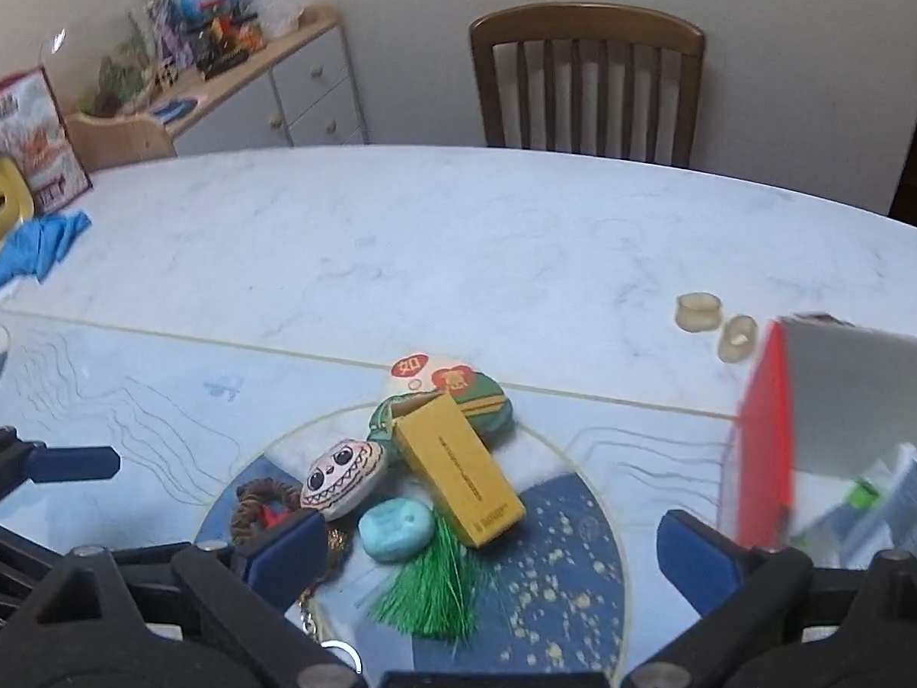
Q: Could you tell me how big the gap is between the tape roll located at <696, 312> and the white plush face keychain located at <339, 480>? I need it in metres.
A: roughly 0.215 metres
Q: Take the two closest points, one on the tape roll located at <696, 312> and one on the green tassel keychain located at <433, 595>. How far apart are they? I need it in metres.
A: roughly 0.208 metres
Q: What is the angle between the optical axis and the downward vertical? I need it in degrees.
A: roughly 45 deg
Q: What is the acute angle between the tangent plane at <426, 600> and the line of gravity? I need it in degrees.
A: roughly 75 deg
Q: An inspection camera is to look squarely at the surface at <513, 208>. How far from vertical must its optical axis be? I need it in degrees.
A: roughly 0 deg
